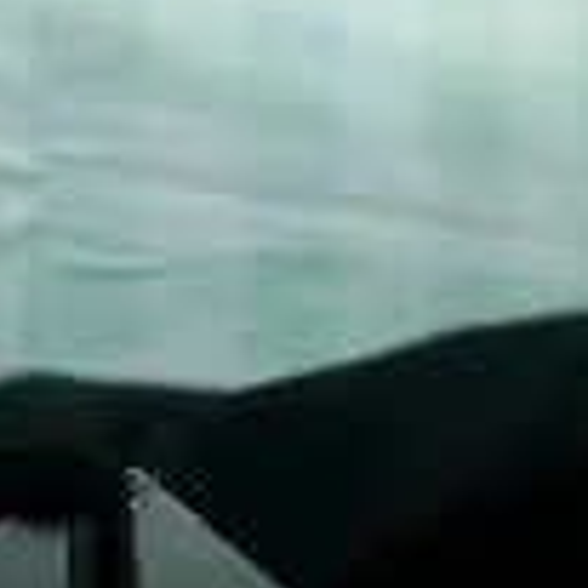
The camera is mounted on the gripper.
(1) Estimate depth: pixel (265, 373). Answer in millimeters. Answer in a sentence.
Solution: Seen from the camera, pixel (265, 373) lies at a depth of 433 millimeters.
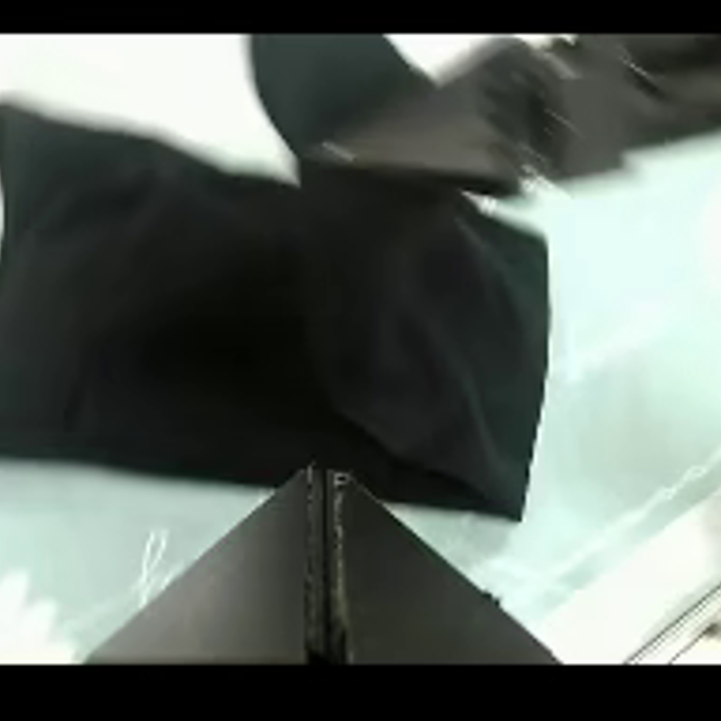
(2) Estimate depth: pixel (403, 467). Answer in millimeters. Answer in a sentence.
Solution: Seen from the camera, pixel (403, 467) lies at a depth of 515 millimeters.
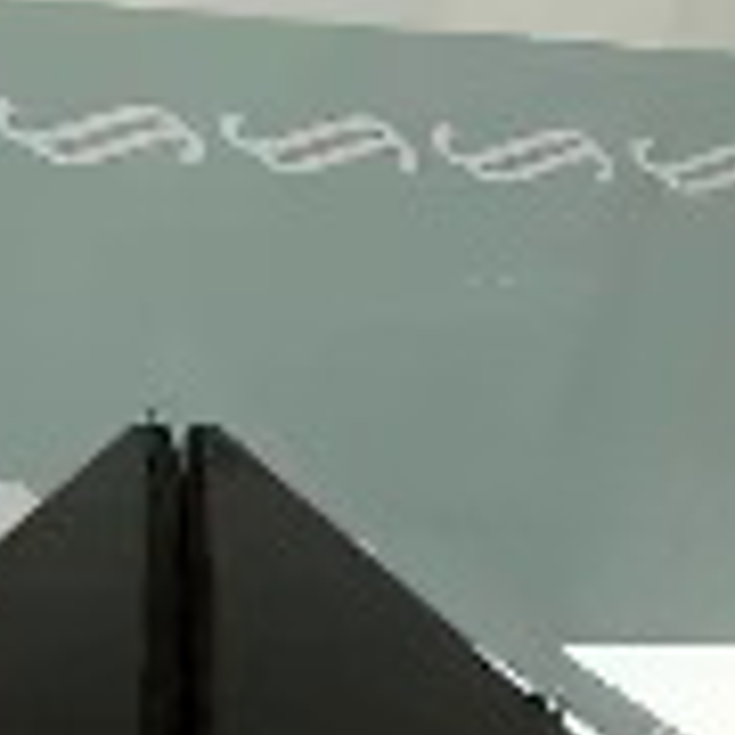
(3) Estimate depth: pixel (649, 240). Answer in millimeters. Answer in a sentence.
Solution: Seen from the camera, pixel (649, 240) lies at a depth of 323 millimeters.
